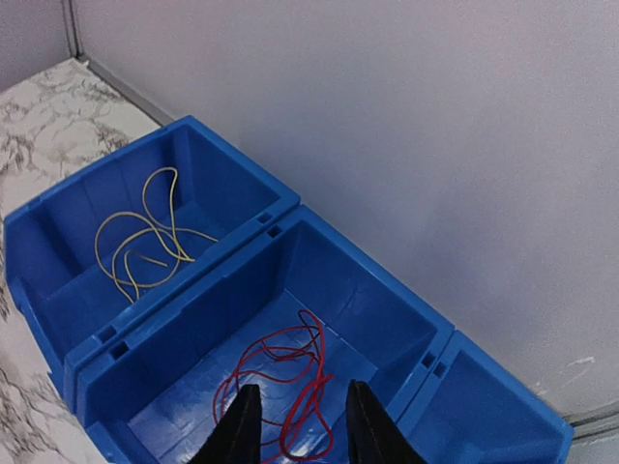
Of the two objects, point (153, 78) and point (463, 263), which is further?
point (153, 78)

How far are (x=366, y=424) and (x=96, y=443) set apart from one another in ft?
0.708

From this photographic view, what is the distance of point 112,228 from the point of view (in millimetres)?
302

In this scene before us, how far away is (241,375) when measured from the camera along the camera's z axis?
273mm

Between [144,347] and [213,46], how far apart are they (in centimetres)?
32.9

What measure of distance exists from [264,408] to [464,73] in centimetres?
30.8

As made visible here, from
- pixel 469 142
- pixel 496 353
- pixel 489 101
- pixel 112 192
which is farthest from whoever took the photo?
pixel 496 353

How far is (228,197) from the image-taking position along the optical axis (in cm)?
31.7

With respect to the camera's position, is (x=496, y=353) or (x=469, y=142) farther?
(x=496, y=353)

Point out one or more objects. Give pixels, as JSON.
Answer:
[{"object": "single red wire", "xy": [281, 351]}, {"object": "yellow-white wire", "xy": [146, 237]}]

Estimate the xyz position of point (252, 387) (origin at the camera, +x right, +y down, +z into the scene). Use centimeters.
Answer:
(-1.4, 4.6, 9.0)

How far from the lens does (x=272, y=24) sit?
277mm

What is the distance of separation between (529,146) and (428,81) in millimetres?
89

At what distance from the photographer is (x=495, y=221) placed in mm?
247

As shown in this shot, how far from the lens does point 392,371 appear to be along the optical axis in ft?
0.801

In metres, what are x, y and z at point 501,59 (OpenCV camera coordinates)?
(0.134, -0.114, 0.175)

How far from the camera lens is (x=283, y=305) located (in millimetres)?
324

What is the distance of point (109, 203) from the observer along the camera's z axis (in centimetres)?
28.0
